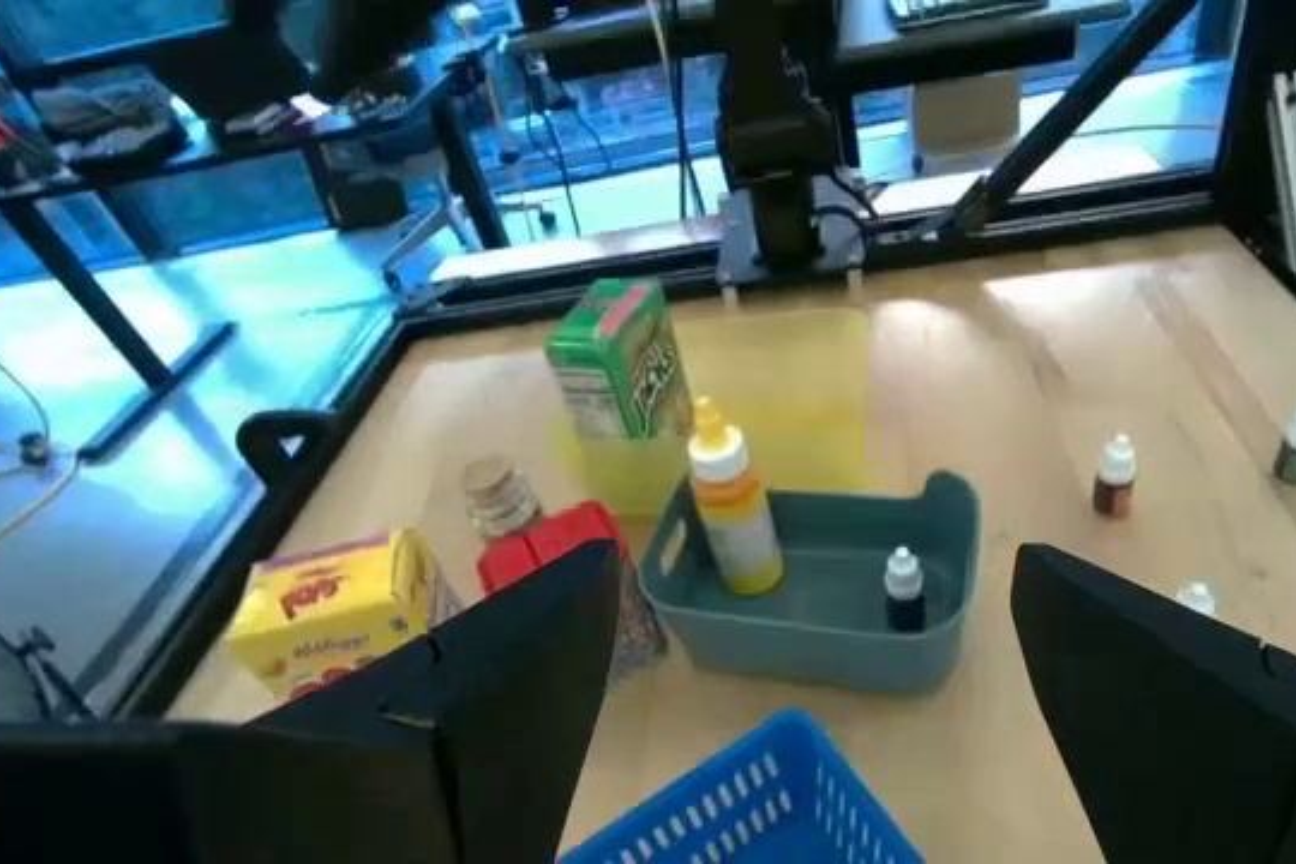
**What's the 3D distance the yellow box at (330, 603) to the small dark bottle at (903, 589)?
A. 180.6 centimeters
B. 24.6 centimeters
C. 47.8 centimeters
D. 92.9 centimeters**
B

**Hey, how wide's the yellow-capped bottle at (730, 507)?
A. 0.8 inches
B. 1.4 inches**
B

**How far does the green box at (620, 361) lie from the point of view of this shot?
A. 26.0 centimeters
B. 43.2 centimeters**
B

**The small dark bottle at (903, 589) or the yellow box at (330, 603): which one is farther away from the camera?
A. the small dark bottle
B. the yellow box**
A

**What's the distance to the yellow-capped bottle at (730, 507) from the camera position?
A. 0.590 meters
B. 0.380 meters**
B

